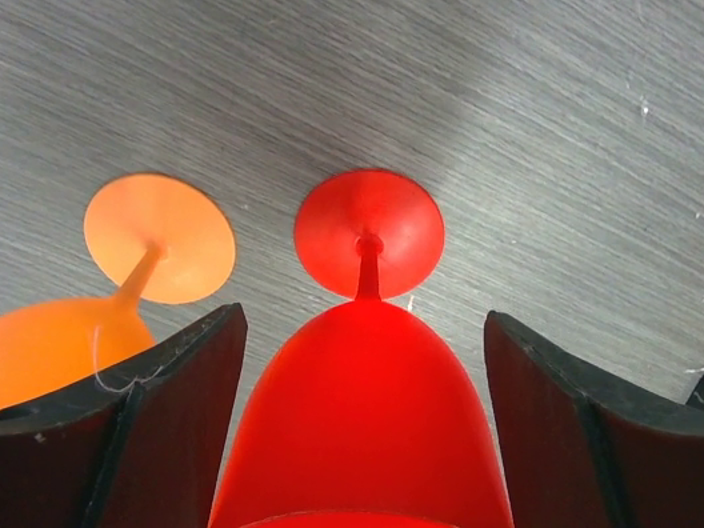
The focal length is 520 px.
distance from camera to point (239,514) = 0.10 m
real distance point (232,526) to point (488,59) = 0.19 m
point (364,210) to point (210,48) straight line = 0.10 m
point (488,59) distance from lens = 0.21 m
